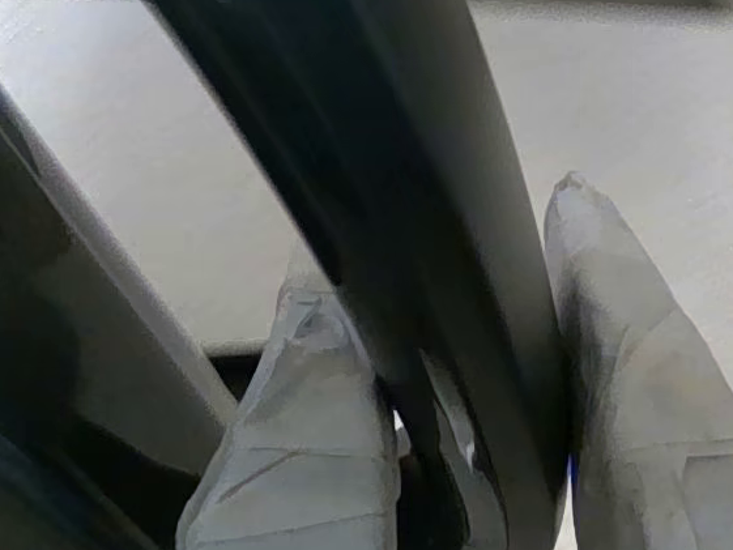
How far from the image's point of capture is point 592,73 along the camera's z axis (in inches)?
19.10

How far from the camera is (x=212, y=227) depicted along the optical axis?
0.404m

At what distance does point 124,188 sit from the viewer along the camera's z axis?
16.31 inches

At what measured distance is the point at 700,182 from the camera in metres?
0.432

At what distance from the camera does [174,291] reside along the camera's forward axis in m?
0.379

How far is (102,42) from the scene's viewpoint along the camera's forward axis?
1.568 feet

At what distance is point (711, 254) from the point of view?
0.403 meters

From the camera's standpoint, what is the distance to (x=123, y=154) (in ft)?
1.404

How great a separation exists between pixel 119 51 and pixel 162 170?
9.6 centimetres

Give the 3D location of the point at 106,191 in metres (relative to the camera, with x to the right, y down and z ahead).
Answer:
(-0.126, -0.041, 0.412)

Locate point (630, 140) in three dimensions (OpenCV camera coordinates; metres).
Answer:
(0.142, -0.073, 0.448)

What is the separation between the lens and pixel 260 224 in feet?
1.339

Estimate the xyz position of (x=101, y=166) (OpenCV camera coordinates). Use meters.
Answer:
(-0.131, -0.054, 0.422)
